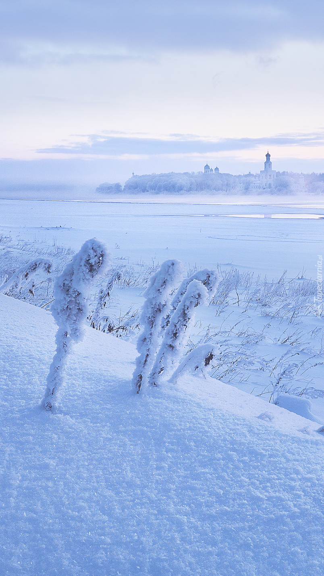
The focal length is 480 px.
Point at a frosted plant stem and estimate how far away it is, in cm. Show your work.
Location: (177, 332)
Edge pixels: (154, 385), (200, 282)
Size in pixels = √((200 - 154)² + (385 - 282)²) = 113 px
Actual size ≈ 32.0 cm
Distance = focal length × actual size / size in pixels = 480 × 32.0 / 113 = 135.9 cm
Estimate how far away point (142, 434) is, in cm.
111.2
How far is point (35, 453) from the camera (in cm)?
102.7
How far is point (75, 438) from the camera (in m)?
1.082
